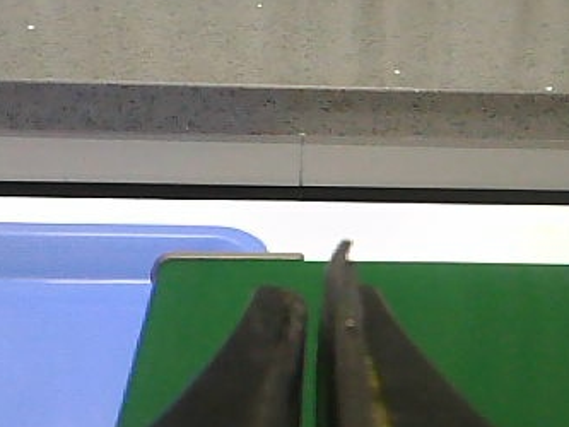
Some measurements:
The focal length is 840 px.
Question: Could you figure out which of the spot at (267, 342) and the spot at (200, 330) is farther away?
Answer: the spot at (200, 330)

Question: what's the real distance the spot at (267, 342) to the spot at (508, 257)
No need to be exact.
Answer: Approximately 503 mm.

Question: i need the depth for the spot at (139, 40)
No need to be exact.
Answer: 668 mm or so.

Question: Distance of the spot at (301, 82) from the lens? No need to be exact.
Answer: I'd estimate 596 mm.

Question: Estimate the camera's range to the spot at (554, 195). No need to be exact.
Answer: 635 mm from the camera.

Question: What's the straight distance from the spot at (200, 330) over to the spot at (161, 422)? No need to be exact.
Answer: 324 mm

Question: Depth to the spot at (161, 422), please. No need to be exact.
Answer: Somewhere near 83 mm.

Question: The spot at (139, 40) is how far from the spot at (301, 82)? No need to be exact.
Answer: Best guess: 154 mm.

